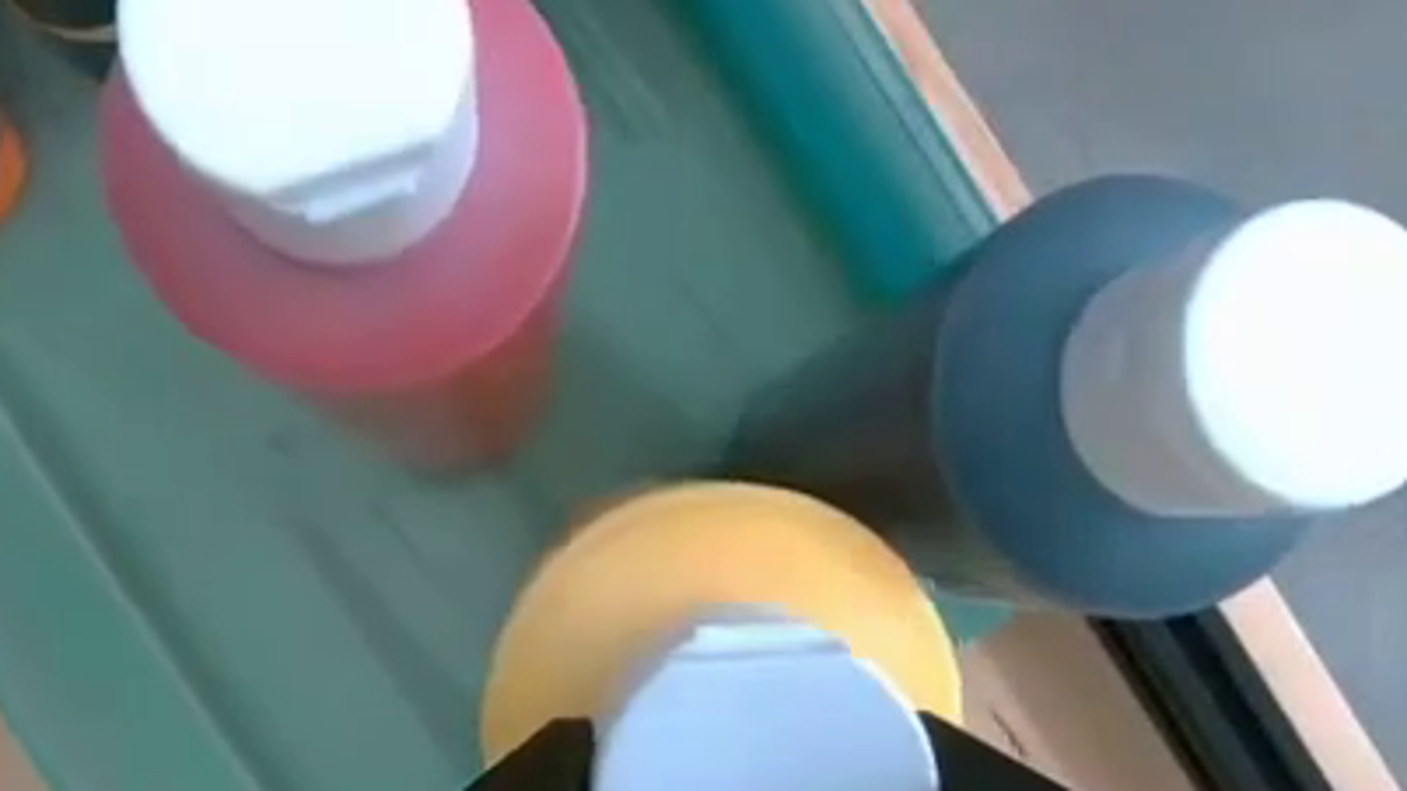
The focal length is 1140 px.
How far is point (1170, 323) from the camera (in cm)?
9.7
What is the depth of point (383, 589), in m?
0.249
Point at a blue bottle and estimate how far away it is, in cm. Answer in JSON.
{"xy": [1153, 386], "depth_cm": 10.0}
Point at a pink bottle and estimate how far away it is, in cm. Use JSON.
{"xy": [341, 124], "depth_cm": 8.8}
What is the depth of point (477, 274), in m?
0.115
